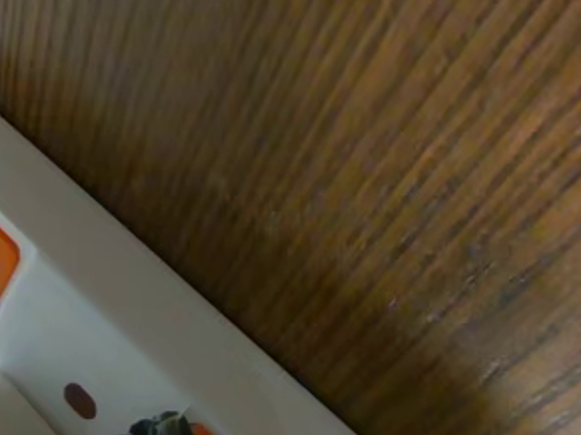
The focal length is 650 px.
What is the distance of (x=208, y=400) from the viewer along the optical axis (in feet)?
0.308

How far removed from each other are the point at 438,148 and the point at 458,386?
33mm

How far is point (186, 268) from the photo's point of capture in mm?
110

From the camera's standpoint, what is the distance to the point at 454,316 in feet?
0.290

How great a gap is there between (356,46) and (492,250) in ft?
0.094

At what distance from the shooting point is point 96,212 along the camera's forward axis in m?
0.110

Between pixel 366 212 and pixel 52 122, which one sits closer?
pixel 366 212

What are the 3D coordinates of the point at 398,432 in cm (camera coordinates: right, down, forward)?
(1.5, 3.2, 10.0)

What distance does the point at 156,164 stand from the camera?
0.104m

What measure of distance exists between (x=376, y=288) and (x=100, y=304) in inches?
1.61

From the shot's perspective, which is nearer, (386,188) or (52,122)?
(386,188)

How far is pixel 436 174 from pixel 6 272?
0.221 ft

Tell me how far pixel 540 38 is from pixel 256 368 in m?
0.060

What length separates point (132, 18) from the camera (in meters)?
0.095

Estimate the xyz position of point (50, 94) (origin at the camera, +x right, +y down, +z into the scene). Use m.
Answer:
(-0.043, -0.022, 0.110)

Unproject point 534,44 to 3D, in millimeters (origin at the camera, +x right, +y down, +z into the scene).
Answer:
(24, -17, 72)

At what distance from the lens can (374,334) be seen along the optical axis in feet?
0.314

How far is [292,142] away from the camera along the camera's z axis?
90mm

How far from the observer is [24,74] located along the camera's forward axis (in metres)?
0.112

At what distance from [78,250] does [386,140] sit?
0.052 meters

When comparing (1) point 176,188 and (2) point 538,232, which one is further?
(1) point 176,188
